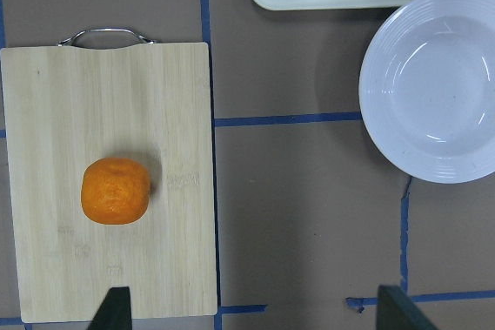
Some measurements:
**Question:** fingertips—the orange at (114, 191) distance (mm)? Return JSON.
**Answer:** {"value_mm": 294}

